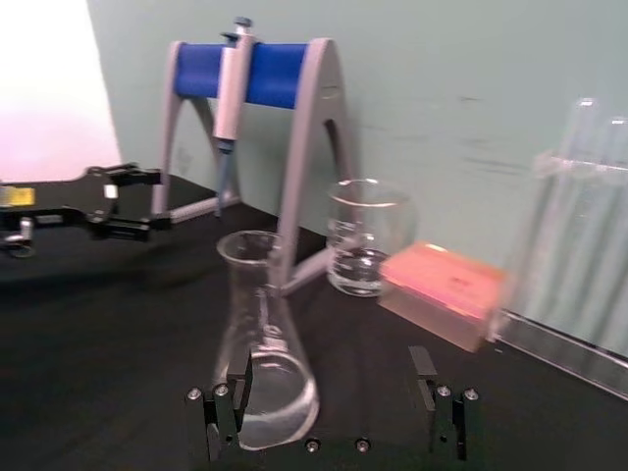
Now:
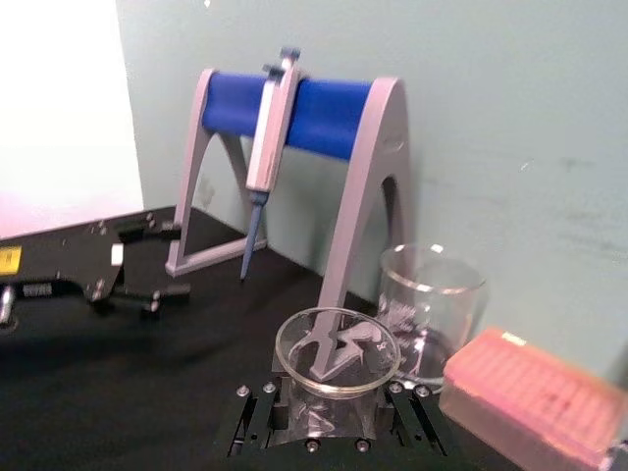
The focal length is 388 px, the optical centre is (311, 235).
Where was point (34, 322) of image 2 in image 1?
[41, 266]
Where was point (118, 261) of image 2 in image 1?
[112, 196]
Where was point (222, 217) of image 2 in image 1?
[199, 181]
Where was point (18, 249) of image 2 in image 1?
[31, 188]
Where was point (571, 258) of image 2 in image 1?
[473, 177]
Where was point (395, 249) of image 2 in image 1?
[341, 183]
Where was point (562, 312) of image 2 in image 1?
[471, 221]
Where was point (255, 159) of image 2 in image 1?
[220, 114]
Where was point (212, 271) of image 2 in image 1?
[192, 222]
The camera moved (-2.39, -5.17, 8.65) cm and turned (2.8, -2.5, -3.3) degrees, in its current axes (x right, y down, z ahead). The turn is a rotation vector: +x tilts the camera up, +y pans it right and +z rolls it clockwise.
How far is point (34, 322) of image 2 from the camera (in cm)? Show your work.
In image 1: (41, 266)
Lens distortion: small
Corrected for the turn = (41, 266) rotated by (-2.8, 2.5, 3.3) degrees = (63, 269)
Shift in y = 269 − 322 = -53 px
Pixels from centre = 269 − 235 = 34 px
Depth = (focal length × move down − pixels from centre × move ahead) / shift = (388 × (-5.17) − 34 × 8.65) / (-53) = (-2005.96 − 294.1) / (-53) = -2300.06 / (-53) = 43.4 cm
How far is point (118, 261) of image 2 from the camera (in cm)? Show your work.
In image 1: (112, 196)
Lens distortion: small
Corrected for the turn = (112, 196) rotated by (-2.8, 2.5, 3.3) degrees = (136, 205)
Shift in y = 205 − 261 = -56 px
Pixels from centre = 205 − 235 = -30 px
Depth = (focal length × move down − pixels from centre × move ahead) / shift = (388 × (-5.17) − (-30) × 8.65) / (-56) = (-2005.96 − (-259.5)) / (-56) = -1746.46 / (-56) = 31.2 cm
